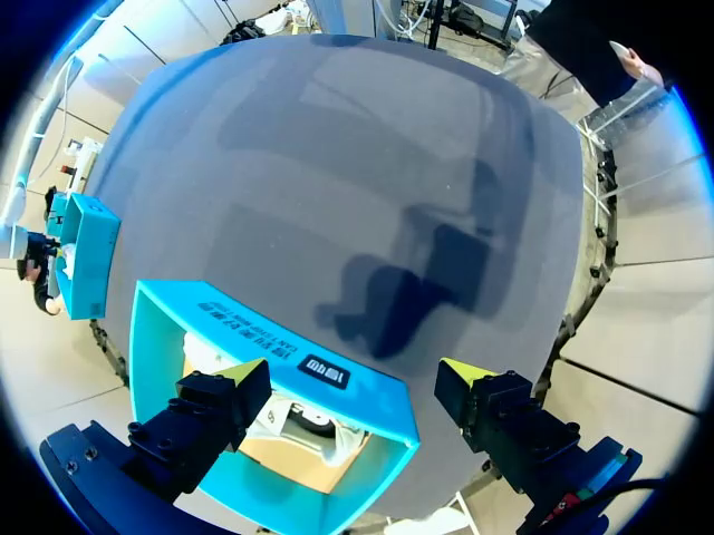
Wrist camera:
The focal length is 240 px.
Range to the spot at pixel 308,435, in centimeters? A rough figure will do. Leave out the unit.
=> 24
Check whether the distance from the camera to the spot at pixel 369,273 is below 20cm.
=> No
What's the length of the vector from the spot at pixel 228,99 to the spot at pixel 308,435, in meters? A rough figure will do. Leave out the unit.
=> 0.65
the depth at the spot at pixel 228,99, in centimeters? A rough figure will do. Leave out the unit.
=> 37
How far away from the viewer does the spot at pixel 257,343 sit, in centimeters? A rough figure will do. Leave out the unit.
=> 24
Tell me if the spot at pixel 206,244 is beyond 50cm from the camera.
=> No
